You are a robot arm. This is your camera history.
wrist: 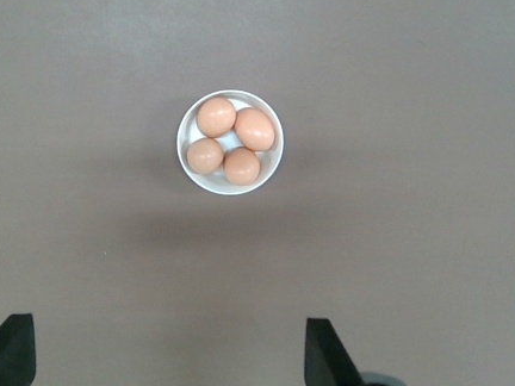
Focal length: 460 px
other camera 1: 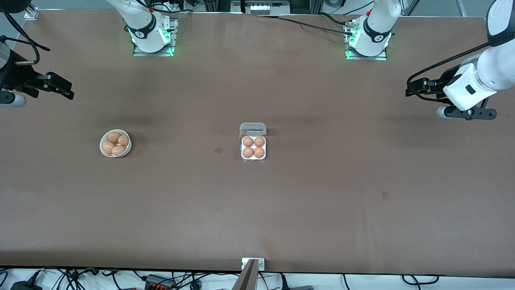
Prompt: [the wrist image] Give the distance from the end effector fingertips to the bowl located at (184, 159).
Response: Distance is 368 millimeters.

